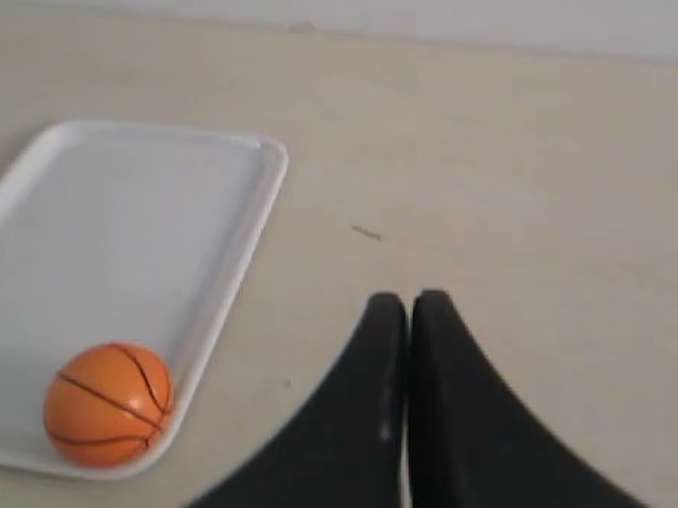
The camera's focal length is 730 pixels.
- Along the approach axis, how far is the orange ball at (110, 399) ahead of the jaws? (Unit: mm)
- I'd say 185mm.
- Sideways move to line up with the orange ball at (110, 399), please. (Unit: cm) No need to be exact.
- 14cm left to line up with the orange ball at (110, 399).
